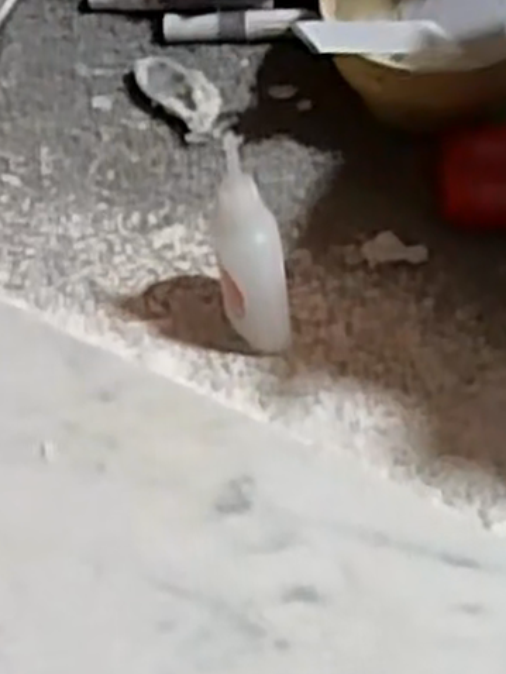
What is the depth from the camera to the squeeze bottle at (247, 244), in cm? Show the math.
Opposite edges: (229, 131), (265, 354)
Actual size across the line of sight ≈ 8.4 cm
Size in the image = √((265 - 229)² + (354 - 131)²) = 226 px
Focal length ≈ 1120 px
Depth = focal length · actual size / size in the image = 1120 · 8.4 / 226 = 41.6 cm
